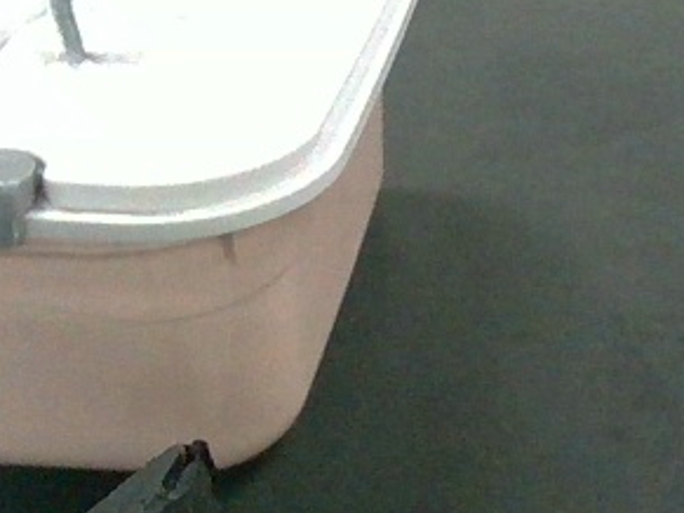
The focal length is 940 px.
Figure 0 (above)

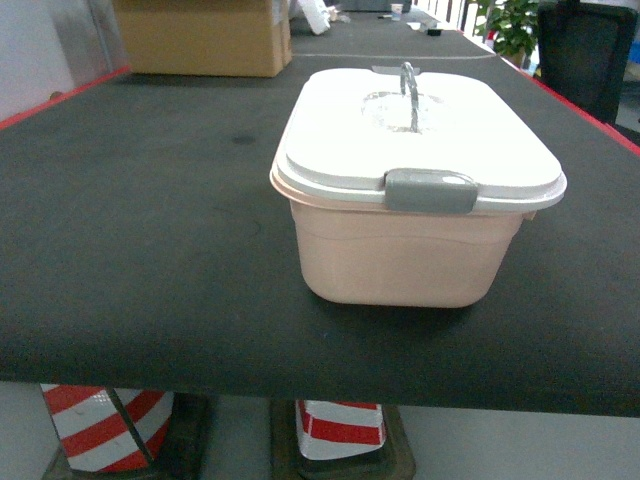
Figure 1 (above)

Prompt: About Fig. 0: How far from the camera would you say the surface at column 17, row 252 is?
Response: ~33.8 centimeters

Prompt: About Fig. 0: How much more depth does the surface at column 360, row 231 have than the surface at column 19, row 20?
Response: ~7.8 centimeters

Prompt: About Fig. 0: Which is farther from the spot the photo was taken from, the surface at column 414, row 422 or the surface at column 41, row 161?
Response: The surface at column 414, row 422

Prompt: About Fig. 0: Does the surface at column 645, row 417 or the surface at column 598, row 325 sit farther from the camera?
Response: The surface at column 598, row 325

